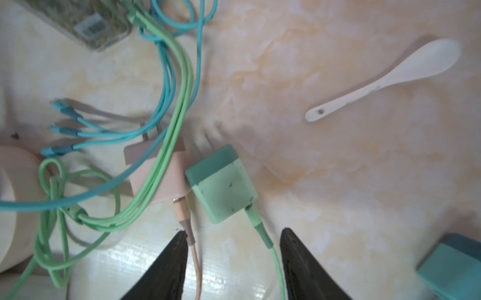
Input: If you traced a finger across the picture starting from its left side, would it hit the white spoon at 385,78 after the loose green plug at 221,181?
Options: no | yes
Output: yes
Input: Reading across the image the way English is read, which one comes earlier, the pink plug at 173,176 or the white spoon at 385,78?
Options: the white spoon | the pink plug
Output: the pink plug
